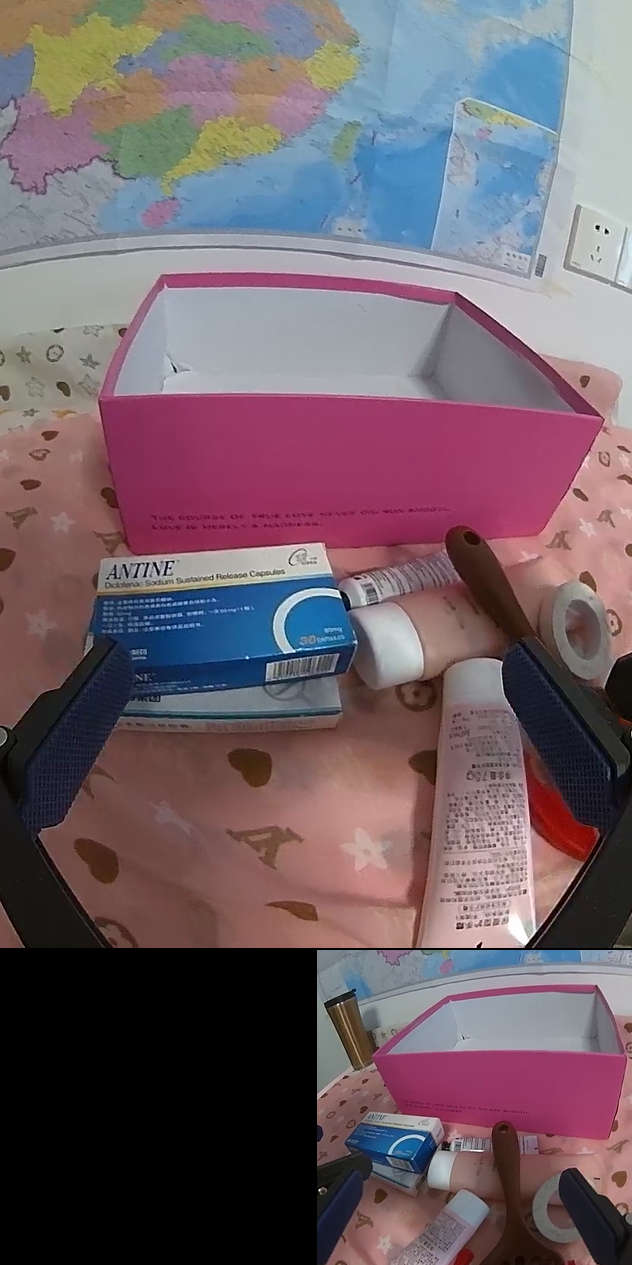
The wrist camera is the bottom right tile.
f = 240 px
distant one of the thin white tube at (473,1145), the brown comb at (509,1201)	thin white tube
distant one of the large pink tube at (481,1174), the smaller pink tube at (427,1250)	large pink tube
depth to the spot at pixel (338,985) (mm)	569
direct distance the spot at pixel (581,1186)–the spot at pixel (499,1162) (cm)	11.6
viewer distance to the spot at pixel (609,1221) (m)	0.069
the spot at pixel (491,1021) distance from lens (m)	0.444
